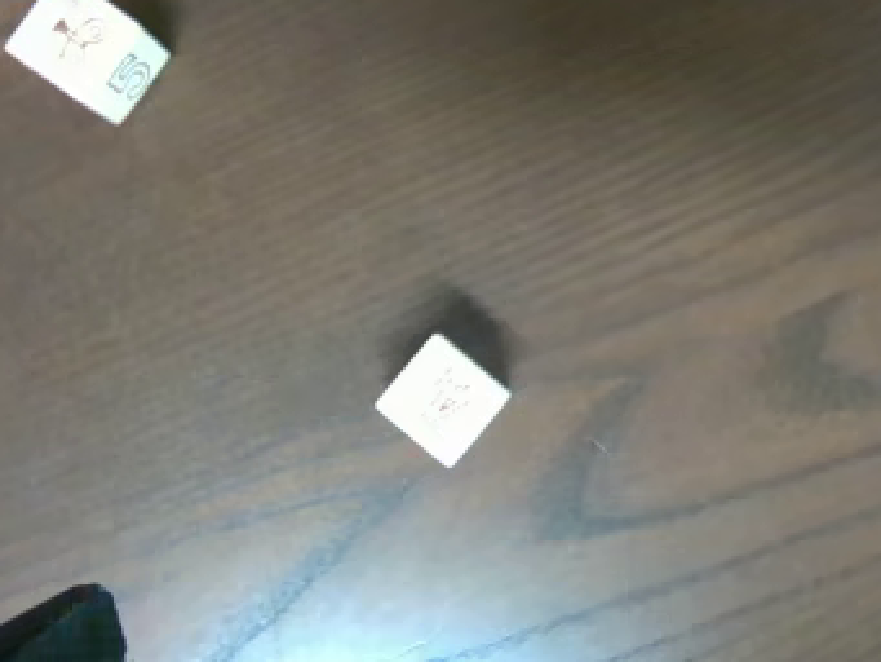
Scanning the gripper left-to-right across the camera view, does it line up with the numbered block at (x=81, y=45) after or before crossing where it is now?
Before.
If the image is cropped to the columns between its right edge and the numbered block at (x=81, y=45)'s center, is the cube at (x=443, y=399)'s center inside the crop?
Yes.
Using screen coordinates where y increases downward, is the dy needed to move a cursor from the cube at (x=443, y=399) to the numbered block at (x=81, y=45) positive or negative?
Negative.
